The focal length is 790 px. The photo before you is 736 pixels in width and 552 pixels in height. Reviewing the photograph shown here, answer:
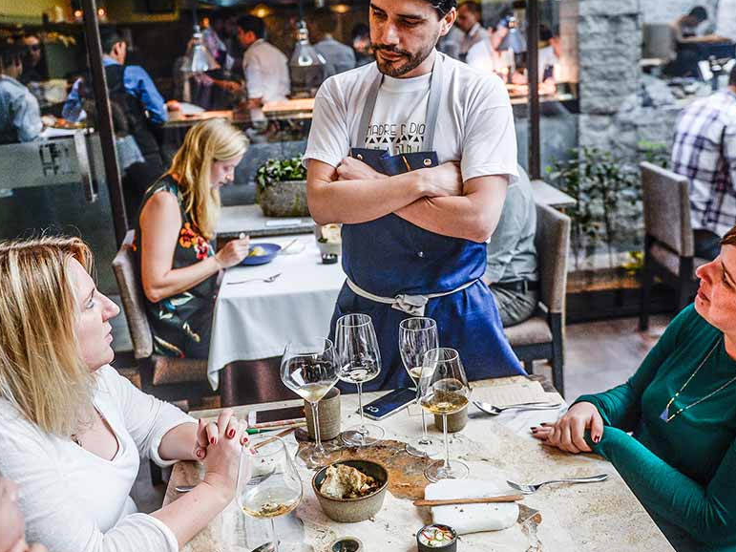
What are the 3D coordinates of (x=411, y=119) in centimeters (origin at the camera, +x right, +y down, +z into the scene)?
(12, -42, 212)

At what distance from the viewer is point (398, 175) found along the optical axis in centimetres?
207

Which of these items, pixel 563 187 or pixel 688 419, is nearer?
pixel 688 419

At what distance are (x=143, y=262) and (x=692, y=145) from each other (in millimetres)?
2995

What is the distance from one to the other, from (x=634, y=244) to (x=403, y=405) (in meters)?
3.87

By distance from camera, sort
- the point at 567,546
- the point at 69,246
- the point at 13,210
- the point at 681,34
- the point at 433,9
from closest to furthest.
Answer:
the point at 567,546
the point at 69,246
the point at 433,9
the point at 13,210
the point at 681,34

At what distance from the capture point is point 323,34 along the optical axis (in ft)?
18.6

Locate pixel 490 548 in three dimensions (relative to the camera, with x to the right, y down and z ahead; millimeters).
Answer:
(206, 457, 1334)

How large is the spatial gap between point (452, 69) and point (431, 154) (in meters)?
0.24

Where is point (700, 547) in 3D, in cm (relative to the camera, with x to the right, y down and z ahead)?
(69, 56, 163)

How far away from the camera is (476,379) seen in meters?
2.06

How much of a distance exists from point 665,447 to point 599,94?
12.4 ft

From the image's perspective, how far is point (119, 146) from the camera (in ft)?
15.2

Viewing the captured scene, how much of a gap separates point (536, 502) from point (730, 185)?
3.38m

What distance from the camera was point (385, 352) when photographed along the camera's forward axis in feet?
7.18

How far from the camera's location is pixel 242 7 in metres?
5.74

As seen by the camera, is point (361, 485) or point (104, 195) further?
point (104, 195)

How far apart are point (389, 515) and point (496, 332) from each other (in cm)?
86

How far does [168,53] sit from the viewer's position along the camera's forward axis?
509 cm

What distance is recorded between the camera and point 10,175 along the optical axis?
4.50 metres

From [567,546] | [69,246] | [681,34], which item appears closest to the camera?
[567,546]

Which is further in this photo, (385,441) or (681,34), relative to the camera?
(681,34)

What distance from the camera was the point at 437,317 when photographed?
7.16 ft
